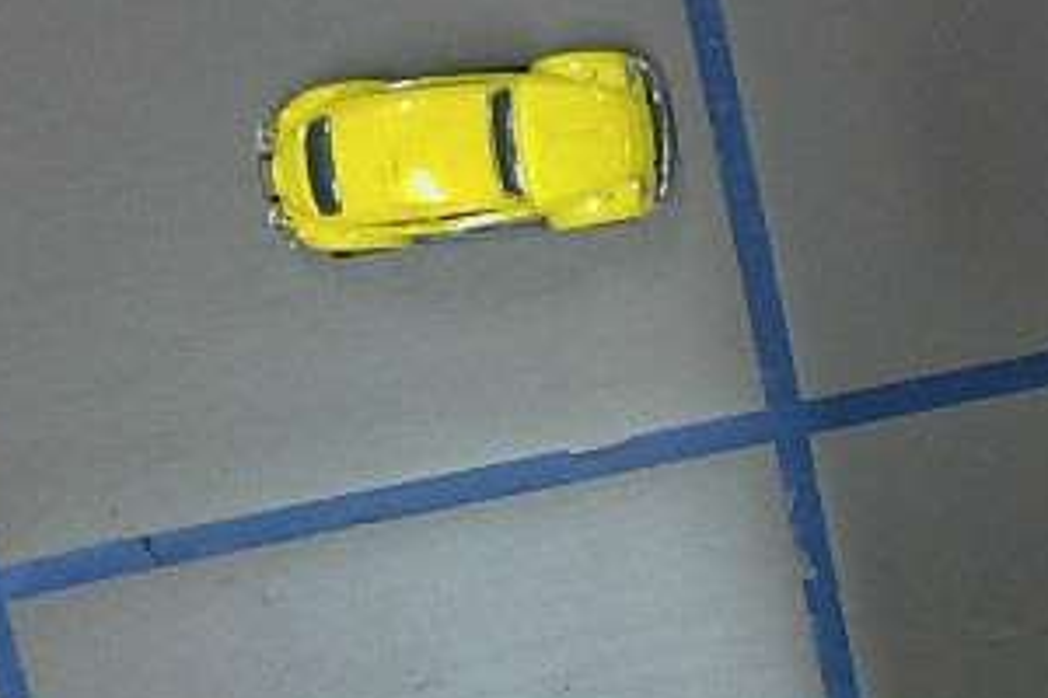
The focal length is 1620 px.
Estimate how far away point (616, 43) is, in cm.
45.9
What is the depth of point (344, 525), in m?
0.472
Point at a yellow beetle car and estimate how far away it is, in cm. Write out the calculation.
Position in the image: (564, 144)
Endpoints: (259, 176), (672, 129)
Size in the image = √((672 − 259)² + (176 − 129)²) = 416 px
Actual size ≈ 11.6 cm
Depth = focal length × actual size ÷ size in the image = 1620 × 11.6 ÷ 416 = 45.2 cm
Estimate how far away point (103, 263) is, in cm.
46.6
